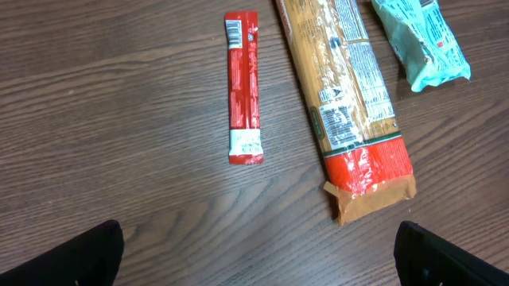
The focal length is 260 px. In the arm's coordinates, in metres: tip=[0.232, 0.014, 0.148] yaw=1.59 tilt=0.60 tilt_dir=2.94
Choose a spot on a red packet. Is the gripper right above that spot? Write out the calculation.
Red packet: at (246, 152)
Going straight down, the gripper lands at: (230, 198)
Offset right in the picture ≈ 0.015 m
Offset up in the picture ≈ 0.045 m
Picture right, in the arm's axes = (cos(yaw), sin(yaw)) = (cos(1.59), sin(1.59)) = (-0.019, 1.000)
Picture up, in the arm's axes = (-sin(yaw), cos(yaw)) = (-1.000, -0.019)
Move = offset right * picture right + offset up * picture up = 0.015 * (-0.019, 1.000) + 0.045 * (-1.000, -0.019) = (-0.045, 0.014) m
Goal = tip + move = (0.232, 0.014) + (-0.045, 0.014) = (0.187, 0.028) m
Distance to move = sqrt((-0.045)^2 + 0.014^2) = 0.047 m
Lined up (within 0.02 m)? 0.047 >= 0.02, so no
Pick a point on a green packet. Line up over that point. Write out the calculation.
Green packet: at (423, 42)
Going straight down, the gripper lands at: (230, 198)
Offset right in the picture ≈ 0.194 m
Offset up in the picture ≈ 0.161 m
Picture right, in the arm's axes = (cos(yaw), sin(yaw)) = (cos(1.59), sin(1.59)) = (-0.019, 1.000)
Picture up, in the arm's axes = (-sin(yaw), cos(yaw)) = (-1.000, -0.019)
Move = offset right * picture right + offset up * picture up = 0.194 * (-0.019, 1.000) + 0.161 * (-1.000, -0.019) = (-0.165, 0.191) m
Goal = tip + move = (0.232, 0.014) + (-0.165, 0.191) = (0.067, 0.205) m
Distance to move = sqrt((-0.165)^2 + 0.191^2) = 0.252 m
Already lined up (within 0.02 m)? 0.252 >= 0.02, so no
